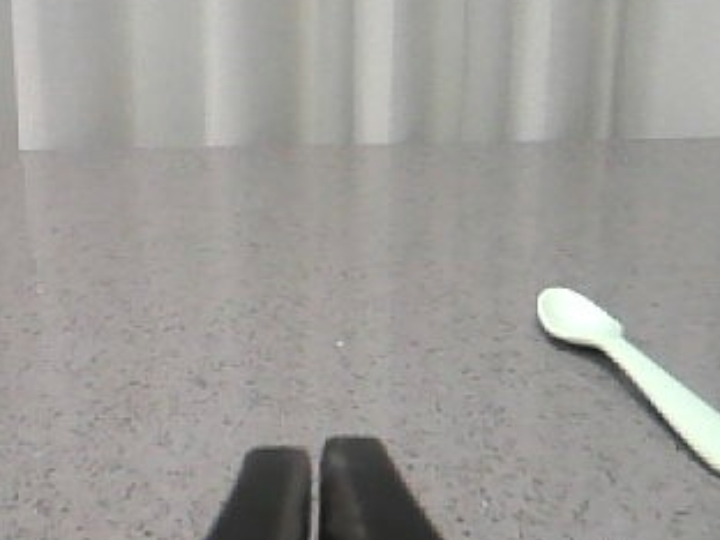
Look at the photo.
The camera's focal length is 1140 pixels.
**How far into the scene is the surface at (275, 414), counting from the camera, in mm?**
Roughly 447 millimetres.

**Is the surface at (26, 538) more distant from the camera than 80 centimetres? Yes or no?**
No.

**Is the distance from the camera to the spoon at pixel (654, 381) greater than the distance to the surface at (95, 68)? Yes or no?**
No.

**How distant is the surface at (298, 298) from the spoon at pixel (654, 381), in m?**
Roughly 0.183 metres.

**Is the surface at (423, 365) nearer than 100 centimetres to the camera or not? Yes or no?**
Yes.

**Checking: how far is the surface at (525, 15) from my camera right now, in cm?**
Roughly 88.8 centimetres.

